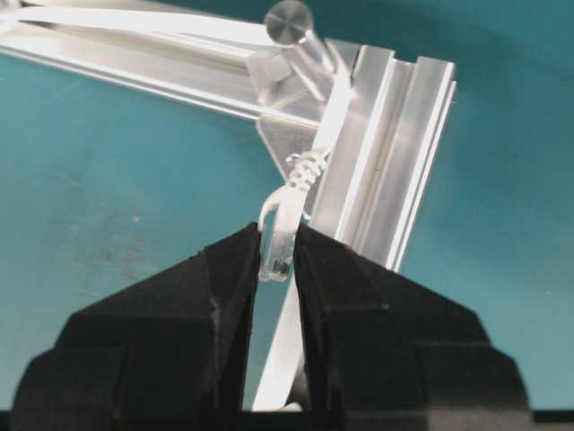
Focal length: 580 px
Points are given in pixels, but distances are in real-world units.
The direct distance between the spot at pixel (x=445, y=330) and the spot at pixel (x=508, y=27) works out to sixteen centimetres.
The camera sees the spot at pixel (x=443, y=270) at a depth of twenty centimetres.
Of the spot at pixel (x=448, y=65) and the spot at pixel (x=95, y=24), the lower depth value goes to the spot at pixel (x=448, y=65).
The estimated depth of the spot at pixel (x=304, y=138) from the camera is twenty centimetres.
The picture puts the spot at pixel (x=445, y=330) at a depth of eight centimetres.
